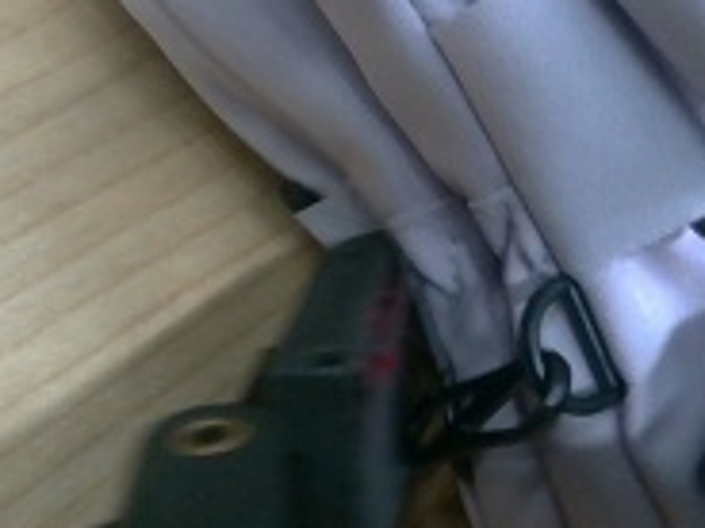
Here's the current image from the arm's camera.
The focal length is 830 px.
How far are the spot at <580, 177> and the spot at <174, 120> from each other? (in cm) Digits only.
5.8
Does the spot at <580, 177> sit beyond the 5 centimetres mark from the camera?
yes
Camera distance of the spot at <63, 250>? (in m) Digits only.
0.106
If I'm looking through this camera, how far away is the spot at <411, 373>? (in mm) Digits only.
91
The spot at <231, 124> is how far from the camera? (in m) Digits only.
0.103
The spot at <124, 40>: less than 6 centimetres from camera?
no
